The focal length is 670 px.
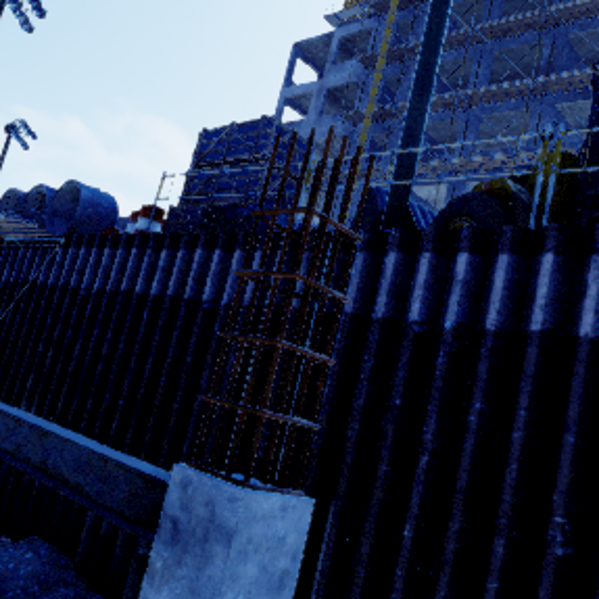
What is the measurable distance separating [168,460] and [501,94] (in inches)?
1251

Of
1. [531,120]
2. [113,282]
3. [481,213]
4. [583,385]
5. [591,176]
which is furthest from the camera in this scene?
[531,120]

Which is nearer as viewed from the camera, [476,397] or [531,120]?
[476,397]

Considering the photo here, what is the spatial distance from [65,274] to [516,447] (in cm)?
1055

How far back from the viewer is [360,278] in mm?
9218

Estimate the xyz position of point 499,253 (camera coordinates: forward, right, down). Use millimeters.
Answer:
(8036, 2271, -549)

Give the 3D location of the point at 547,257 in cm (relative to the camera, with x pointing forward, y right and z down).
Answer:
(767, 267, -48)

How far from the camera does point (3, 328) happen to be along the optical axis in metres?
15.8

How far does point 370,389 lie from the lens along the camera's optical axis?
865 centimetres

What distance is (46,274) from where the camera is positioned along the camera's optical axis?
15094mm

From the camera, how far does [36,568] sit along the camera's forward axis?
11.1 m

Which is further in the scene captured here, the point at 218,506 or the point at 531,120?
the point at 531,120

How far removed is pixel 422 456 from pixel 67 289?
9.43 meters

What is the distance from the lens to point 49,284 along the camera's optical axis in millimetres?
14748

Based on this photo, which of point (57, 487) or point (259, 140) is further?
point (259, 140)

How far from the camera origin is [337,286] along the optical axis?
9528mm

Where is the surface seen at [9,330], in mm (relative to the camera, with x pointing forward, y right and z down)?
(15506, -7057, 748)

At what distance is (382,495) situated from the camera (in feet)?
26.6

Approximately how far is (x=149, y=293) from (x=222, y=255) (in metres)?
2.04

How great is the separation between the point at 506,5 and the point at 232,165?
34789 mm

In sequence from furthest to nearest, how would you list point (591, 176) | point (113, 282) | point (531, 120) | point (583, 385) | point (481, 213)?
point (531, 120), point (113, 282), point (481, 213), point (591, 176), point (583, 385)

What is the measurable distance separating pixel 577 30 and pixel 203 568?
38451 millimetres

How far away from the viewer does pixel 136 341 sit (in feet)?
40.2
